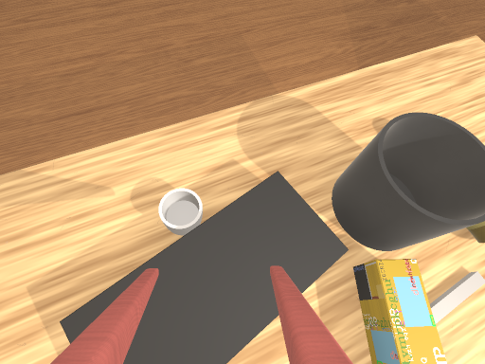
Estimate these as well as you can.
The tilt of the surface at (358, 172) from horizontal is 89 degrees.
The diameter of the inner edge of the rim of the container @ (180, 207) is 3.2 cm.
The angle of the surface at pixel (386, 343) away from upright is 0 degrees.
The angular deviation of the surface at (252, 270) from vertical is 90 degrees.
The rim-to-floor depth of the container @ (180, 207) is 2.1 cm.
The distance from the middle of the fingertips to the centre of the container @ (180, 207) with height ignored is 7.0 cm.
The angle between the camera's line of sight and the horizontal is 64 degrees.
